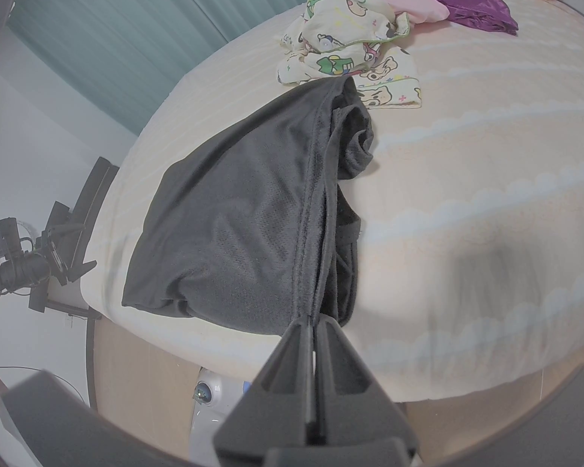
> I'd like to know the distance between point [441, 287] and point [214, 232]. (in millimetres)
173 mm
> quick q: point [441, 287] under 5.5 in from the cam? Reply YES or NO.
YES
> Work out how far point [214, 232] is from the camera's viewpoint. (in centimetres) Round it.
17 cm
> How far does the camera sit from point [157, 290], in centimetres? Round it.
18 cm
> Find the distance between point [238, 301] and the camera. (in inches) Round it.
5 in
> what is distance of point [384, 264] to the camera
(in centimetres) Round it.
11 cm
